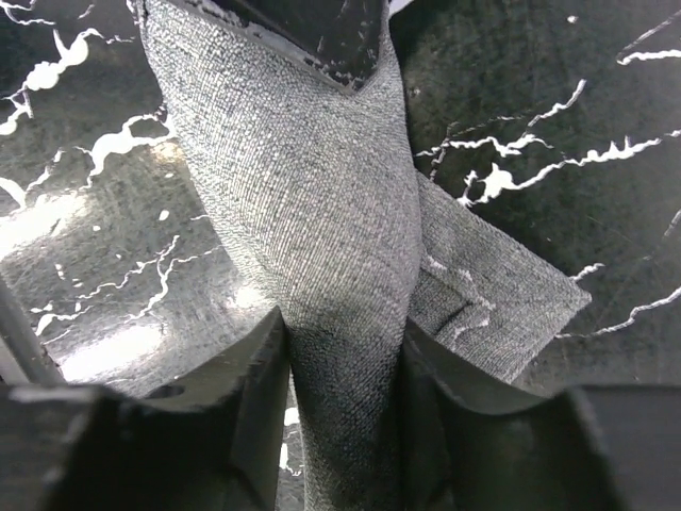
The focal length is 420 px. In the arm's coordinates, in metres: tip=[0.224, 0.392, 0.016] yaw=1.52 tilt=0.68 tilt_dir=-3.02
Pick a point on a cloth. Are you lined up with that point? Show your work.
Cloth: pixel (322, 212)
Where the gripper would land if lowered vertically: (339, 314)
Offset right in the picture ≈ 0.000 m
Offset up in the picture ≈ 0.038 m
Picture right, in the arm's axes = (cos(yaw), sin(yaw)) = (cos(1.52), sin(1.52)) = (0.051, 0.999)
Picture up, in the arm's axes = (-sin(yaw), cos(yaw)) = (-0.999, 0.051)
Move = offset right × picture right + offset up × picture up = 0.000 × (0.051, 0.999) + 0.038 × (-0.999, 0.051) = (-0.038, 0.002) m
Goal = tip + move = (0.224, 0.392) + (-0.038, 0.002) = (0.186, 0.394) m
Distance to move = √((-0.038)² + 0.002²) = 0.038 m
Lined up (within 0.02 m)? 0.038 ≥ 0.02, so no
